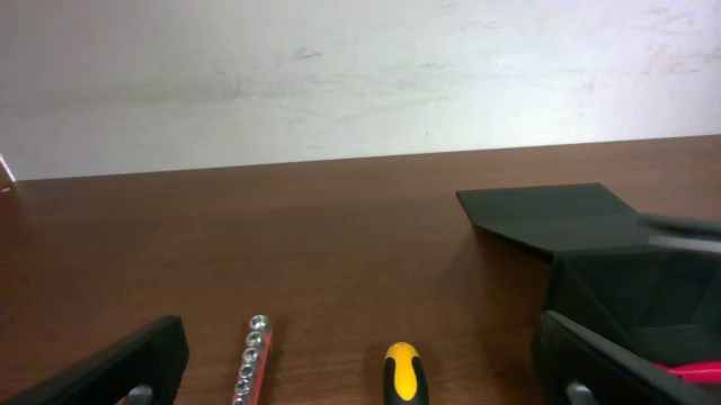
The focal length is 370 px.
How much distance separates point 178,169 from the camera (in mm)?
593

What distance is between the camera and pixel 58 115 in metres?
0.538

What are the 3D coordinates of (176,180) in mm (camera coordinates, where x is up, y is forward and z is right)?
(36, 563, -287)

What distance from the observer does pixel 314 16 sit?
0.506 meters

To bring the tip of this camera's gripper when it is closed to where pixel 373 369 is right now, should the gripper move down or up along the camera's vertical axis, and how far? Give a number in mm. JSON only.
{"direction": "down", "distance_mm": 91}

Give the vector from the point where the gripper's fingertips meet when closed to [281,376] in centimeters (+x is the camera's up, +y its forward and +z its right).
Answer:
(-9.5, 17.6, -5.9)

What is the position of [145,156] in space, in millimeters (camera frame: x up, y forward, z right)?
(74, 578, -343)

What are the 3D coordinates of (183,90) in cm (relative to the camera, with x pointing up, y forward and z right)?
(16.7, 53.7, -26.4)

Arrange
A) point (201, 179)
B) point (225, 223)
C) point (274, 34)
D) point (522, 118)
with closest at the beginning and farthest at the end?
point (225, 223) < point (274, 34) < point (201, 179) < point (522, 118)

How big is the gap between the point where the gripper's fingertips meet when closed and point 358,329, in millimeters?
224

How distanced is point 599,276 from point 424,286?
145mm

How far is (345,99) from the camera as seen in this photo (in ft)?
1.848

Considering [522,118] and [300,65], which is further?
[522,118]

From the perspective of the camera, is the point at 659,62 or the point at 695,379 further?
the point at 659,62

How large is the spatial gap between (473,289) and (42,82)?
639 mm

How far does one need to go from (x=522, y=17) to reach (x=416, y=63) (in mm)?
165

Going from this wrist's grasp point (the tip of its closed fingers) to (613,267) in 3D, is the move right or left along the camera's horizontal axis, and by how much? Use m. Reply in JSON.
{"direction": "right", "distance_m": 0.180}

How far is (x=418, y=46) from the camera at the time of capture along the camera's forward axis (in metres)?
0.536

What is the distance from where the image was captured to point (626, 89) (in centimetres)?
59.0

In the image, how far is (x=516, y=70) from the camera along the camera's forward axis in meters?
0.563

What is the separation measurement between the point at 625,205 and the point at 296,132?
0.467 m

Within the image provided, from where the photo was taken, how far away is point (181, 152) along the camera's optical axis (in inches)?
22.83

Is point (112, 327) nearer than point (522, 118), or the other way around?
point (112, 327)

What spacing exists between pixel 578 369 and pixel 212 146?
59.2 cm

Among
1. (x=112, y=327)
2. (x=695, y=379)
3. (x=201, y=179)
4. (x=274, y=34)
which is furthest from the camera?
(x=201, y=179)

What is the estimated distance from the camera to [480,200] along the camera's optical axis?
0.478 meters

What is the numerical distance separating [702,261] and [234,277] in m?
0.390
